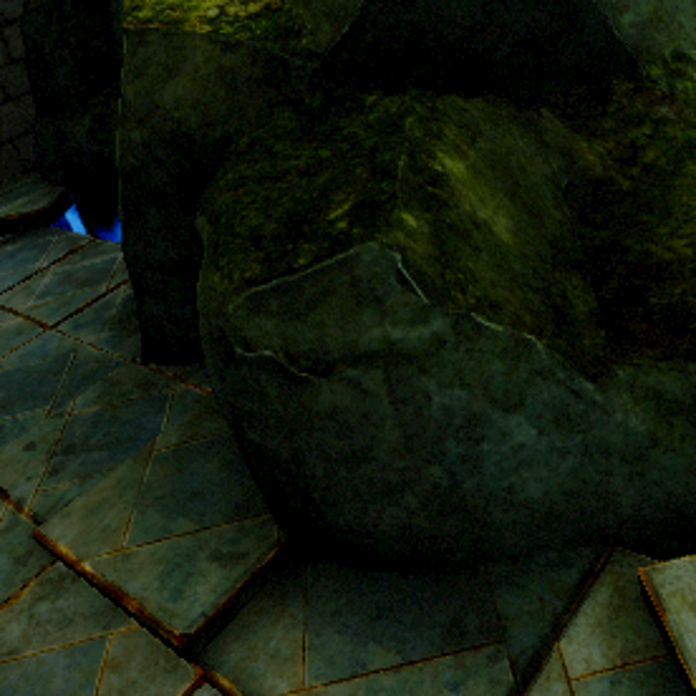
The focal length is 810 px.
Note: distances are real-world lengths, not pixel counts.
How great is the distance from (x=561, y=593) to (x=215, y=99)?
240 cm

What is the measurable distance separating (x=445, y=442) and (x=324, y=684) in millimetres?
788

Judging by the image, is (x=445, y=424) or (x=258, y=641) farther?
(x=258, y=641)

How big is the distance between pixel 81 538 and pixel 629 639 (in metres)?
2.03

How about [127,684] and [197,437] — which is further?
[197,437]

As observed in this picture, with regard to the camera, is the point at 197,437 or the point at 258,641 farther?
the point at 197,437

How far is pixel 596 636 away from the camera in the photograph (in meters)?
2.48

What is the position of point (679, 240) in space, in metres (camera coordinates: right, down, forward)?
(1.22, -0.41, 2.91)

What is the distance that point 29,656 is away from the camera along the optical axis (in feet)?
9.88

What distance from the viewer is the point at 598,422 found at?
255 centimetres

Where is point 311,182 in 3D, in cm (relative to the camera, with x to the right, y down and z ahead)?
(-13, -60, 280)

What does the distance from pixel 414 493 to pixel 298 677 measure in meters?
0.64

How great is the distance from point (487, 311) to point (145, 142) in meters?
2.12

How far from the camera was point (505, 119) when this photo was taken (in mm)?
3079

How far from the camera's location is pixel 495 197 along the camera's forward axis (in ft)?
9.17

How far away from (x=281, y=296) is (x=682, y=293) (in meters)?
1.36

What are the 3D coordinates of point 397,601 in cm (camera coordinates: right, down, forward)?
(16, 78, 278)

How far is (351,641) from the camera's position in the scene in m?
2.71

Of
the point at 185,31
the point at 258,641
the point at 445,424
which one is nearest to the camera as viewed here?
the point at 445,424

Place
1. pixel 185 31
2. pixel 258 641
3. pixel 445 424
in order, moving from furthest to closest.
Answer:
1. pixel 185 31
2. pixel 258 641
3. pixel 445 424

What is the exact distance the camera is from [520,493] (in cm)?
266

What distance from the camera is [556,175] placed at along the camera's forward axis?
312 cm

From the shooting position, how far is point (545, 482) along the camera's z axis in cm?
264
